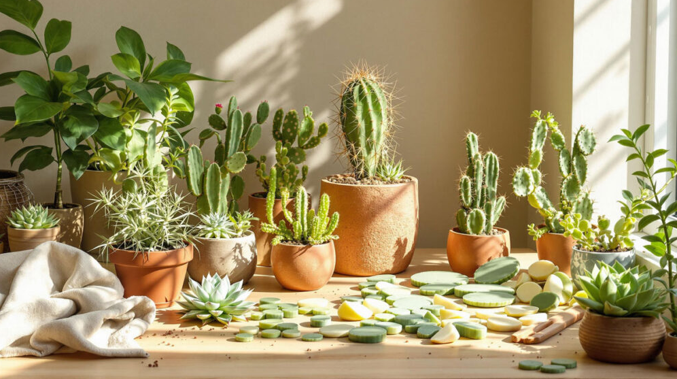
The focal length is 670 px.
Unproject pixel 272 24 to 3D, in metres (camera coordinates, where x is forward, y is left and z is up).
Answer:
(2.39, 0.24, 0.59)

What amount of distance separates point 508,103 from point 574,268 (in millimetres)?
873

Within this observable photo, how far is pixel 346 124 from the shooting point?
2047mm

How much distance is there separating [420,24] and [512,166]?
618mm

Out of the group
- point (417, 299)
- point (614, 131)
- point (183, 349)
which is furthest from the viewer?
point (614, 131)

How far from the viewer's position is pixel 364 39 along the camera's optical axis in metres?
2.42

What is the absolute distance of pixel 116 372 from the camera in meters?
1.28

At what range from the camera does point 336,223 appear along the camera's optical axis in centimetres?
186

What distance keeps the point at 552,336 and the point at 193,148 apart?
1.10 metres

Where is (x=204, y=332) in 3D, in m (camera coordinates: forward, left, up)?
(1.55, 0.31, -0.33)

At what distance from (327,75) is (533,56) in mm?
746

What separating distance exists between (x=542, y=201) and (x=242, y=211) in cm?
104

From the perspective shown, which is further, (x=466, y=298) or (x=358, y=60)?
(x=358, y=60)

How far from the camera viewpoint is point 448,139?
96.9 inches

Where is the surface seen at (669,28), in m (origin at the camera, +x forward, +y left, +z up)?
(1.96, -0.97, 0.47)

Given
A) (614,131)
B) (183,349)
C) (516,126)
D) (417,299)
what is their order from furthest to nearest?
1. (516,126)
2. (614,131)
3. (417,299)
4. (183,349)

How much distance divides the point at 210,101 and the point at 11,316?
118 cm

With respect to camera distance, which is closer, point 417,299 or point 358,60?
point 417,299

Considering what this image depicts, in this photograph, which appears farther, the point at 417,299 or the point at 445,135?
the point at 445,135

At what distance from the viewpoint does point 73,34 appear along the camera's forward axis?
7.73 ft

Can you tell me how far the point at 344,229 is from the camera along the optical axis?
2.05 meters

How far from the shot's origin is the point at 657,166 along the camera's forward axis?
197 centimetres

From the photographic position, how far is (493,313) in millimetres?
1666
